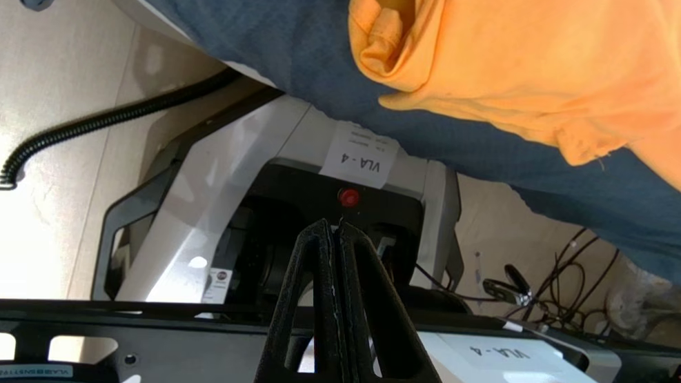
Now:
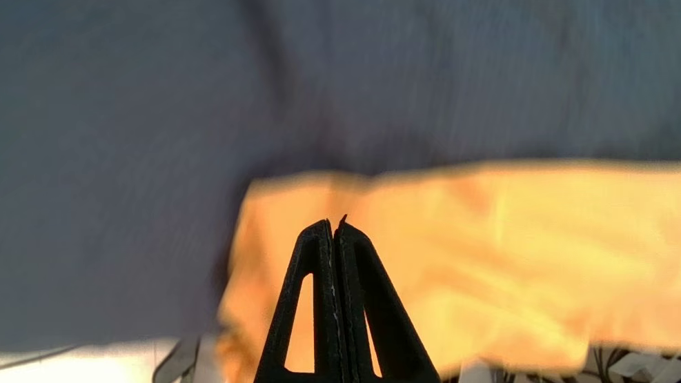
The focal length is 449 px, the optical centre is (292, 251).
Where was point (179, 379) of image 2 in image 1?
[133, 228]
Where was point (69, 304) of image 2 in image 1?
out of view
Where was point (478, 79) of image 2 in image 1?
out of view
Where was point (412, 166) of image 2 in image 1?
out of view
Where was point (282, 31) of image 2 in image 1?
out of view
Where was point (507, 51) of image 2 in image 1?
out of view
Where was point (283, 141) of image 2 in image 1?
out of view
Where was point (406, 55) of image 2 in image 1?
out of view
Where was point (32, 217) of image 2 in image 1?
out of view
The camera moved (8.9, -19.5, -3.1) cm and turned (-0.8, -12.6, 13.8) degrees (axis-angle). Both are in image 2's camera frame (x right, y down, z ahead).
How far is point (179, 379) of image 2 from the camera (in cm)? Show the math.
Same point in image 1: (133, 228)
Lens distortion: small
Corrected for the turn = (133, 228) rotated by (0.8, 12.6, -13.8) degrees = (235, 248)
Parallax in y = 248 - 379 = -131 px
Pixels from centre = 248 - 251 = -3 px
Depth = (focal length * move down - pixels from centre * move ahead) / parallax = (449 * (-19.5) - (-3) * (-3.1)) / (-131) = (-8755.5 - 9.3) / (-131) = -8764.8 / (-131) = 66.9 cm
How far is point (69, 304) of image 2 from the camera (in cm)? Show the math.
Same point in image 1: out of view, so can't triangulate
Depth: about 17.3 cm
